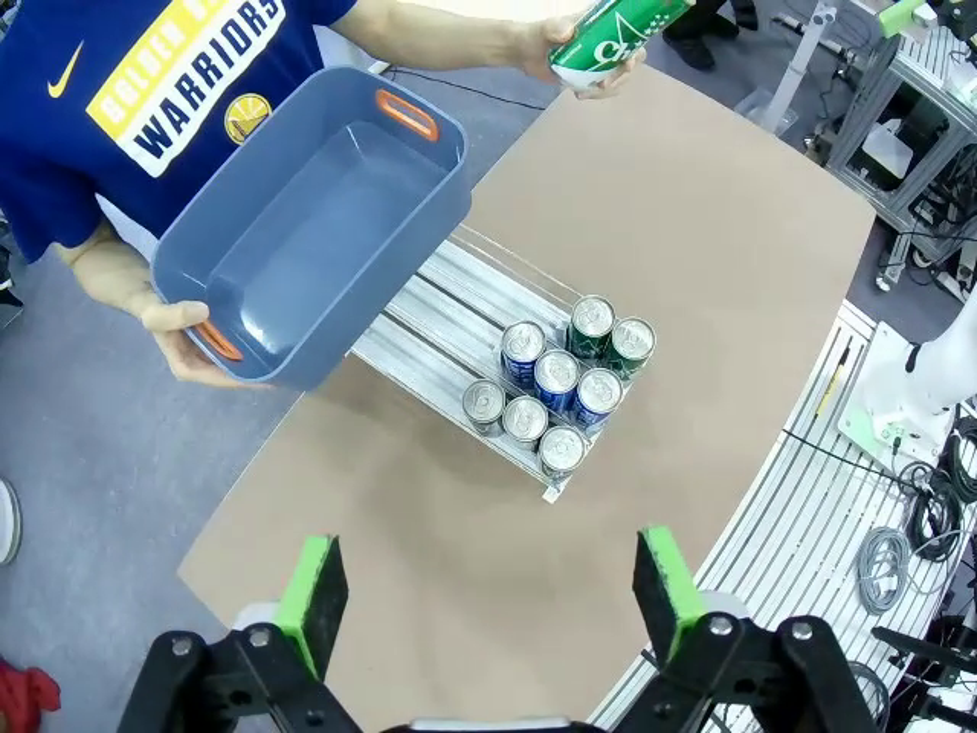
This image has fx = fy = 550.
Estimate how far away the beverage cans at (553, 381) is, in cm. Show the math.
Physical size ~ 4.8 cm
Edges: (535, 381), (577, 381)
Size in the image = 577 - 535 = 42 px
Distance = focal length * physical size / size in the image = 550 * 4.8 / 42 = 62.9 cm
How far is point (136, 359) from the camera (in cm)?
179.7
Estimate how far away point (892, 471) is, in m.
0.783
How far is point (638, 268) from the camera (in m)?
0.790
